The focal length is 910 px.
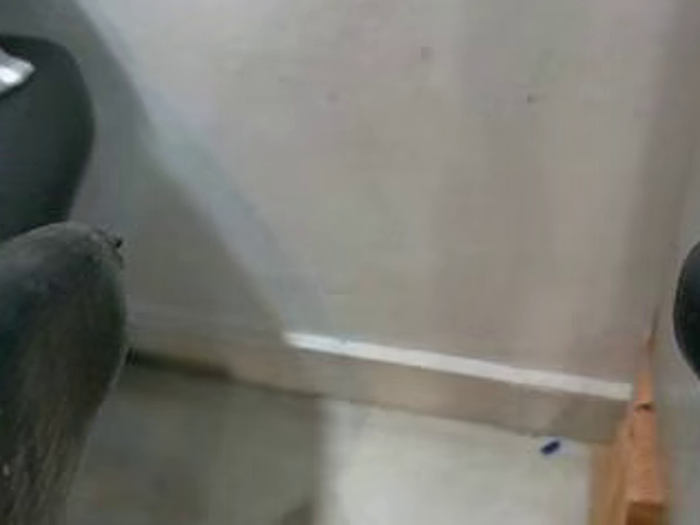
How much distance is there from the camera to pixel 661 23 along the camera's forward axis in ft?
2.069

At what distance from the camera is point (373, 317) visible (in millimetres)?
906

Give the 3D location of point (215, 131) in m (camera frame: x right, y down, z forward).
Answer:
(-0.119, -0.116, 0.801)

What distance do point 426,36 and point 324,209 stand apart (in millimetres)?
206

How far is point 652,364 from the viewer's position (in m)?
0.821

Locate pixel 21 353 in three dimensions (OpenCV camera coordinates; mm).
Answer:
(-26, 7, 73)

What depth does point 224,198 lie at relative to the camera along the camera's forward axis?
0.849 metres

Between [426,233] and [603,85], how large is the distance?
0.216 meters

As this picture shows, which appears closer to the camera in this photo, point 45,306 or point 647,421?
point 45,306

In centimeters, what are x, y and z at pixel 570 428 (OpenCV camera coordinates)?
(22.4, 16.8, 92.3)

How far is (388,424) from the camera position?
0.962m

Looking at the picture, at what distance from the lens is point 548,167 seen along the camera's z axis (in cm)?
74.1

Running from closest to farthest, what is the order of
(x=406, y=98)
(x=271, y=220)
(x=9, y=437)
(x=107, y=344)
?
(x=9, y=437), (x=107, y=344), (x=406, y=98), (x=271, y=220)

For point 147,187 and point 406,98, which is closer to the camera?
point 406,98

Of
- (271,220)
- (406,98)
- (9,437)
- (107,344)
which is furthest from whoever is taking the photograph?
(271,220)

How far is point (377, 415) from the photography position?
0.970 metres

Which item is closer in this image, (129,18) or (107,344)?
(107,344)

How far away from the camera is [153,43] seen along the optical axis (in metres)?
0.752

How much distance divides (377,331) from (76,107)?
386mm

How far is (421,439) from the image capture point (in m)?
0.948

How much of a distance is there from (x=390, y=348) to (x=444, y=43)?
35.2 centimetres

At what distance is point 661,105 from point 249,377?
536 millimetres

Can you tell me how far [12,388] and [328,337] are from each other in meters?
0.873
